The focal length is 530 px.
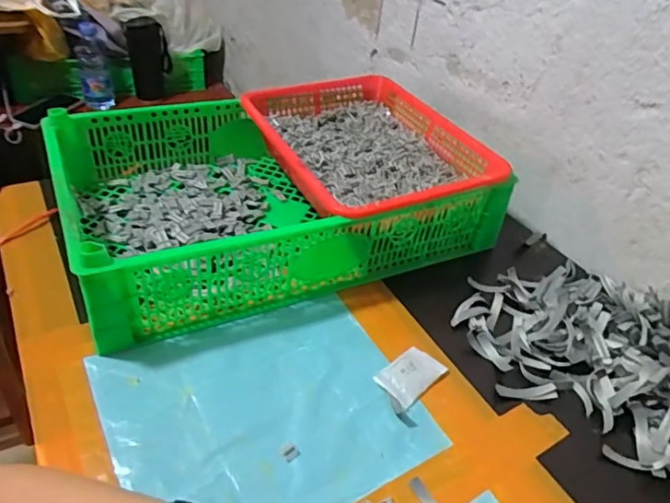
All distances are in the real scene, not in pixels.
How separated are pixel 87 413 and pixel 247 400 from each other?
0.125 meters

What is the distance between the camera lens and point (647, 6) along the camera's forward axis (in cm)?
52.1

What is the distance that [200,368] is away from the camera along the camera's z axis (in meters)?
0.467

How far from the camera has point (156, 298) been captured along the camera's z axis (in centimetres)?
46.9

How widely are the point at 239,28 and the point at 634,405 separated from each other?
1222 mm

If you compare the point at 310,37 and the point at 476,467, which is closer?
the point at 476,467

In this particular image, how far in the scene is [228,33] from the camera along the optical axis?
1415mm

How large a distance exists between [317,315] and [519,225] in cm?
35.0

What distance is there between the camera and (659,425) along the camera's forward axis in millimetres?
456

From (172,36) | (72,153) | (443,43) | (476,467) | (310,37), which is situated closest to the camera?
(476,467)

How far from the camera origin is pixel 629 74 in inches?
21.60

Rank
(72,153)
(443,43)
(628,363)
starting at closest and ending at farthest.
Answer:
(628,363), (72,153), (443,43)

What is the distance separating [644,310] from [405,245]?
24.9cm

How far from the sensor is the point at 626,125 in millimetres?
569

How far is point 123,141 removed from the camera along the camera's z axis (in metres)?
0.642

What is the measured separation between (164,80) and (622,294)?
1254 millimetres

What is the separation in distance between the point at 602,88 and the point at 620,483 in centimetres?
40.0

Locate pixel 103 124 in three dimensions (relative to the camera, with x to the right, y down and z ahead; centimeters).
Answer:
(-27.0, -14.7, 61.6)

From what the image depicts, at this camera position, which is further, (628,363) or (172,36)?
(172,36)

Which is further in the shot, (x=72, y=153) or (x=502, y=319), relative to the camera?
(x=72, y=153)

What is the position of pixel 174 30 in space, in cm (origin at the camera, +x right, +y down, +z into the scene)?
(-40.8, -56.1, 134.5)

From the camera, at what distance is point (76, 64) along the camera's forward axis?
49.08 inches

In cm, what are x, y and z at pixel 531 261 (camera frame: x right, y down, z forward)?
(24.5, 1.2, 65.9)
